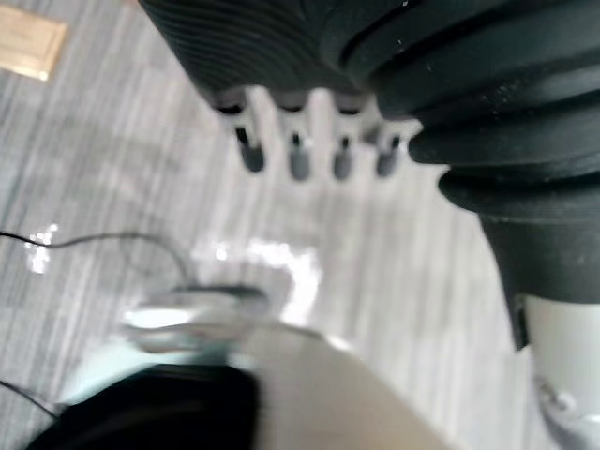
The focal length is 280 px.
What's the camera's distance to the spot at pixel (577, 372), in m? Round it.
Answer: 0.10 meters.
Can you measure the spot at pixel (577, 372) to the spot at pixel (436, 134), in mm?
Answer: 111 millimeters.
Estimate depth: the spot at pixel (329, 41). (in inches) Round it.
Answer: 3 inches.
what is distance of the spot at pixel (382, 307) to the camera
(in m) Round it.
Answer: 0.64 meters.
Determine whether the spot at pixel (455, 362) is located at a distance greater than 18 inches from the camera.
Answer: Yes.
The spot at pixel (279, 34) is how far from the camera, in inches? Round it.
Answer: 3 inches.
